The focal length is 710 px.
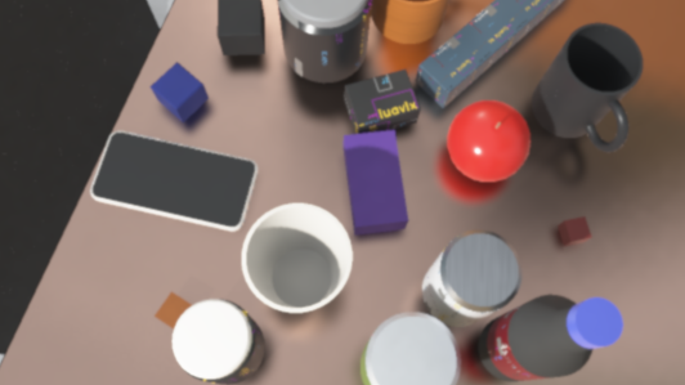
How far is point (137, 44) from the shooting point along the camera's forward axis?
4.692 feet

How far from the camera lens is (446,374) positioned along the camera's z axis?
0.55m

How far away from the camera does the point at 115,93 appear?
1.41 metres

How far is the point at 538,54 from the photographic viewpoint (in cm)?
75.0

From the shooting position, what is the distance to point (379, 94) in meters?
0.69

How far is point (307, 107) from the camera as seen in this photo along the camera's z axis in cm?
72.8

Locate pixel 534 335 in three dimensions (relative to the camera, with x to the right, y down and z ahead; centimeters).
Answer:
(13.8, 10.2, 50.9)

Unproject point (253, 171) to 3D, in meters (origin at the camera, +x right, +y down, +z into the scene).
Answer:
(-0.087, -0.021, 0.700)

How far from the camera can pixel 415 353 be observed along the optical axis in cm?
55.5

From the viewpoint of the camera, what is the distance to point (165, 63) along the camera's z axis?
739 millimetres

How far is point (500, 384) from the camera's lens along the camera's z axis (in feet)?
2.15
